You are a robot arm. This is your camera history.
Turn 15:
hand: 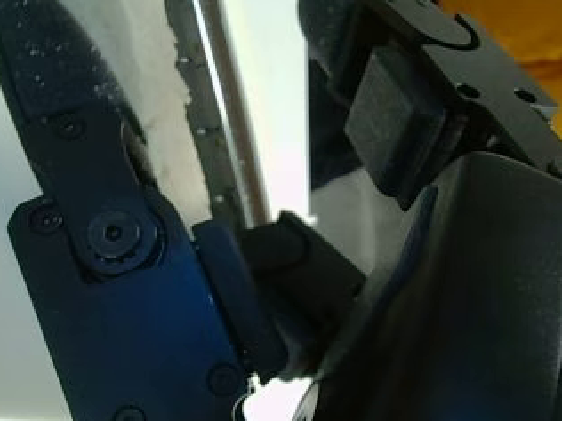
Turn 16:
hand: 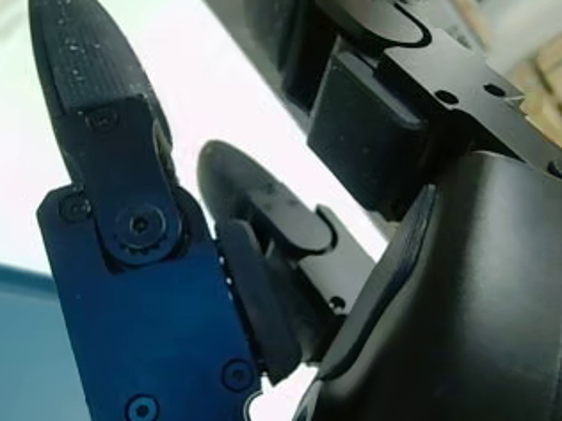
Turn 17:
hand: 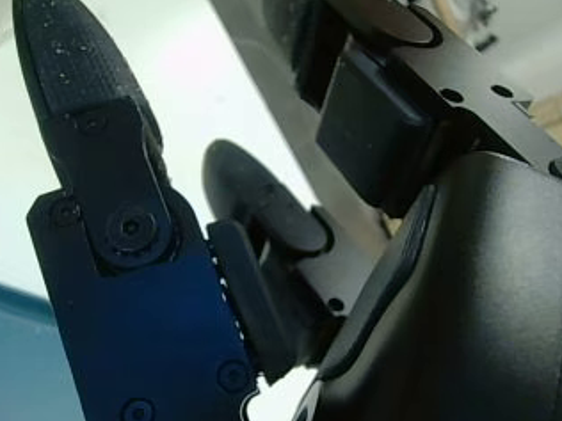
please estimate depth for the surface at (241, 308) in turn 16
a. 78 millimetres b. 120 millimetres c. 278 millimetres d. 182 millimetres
a.
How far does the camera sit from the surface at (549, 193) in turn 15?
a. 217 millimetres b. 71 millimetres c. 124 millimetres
b.
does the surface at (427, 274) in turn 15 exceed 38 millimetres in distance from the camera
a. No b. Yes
b.
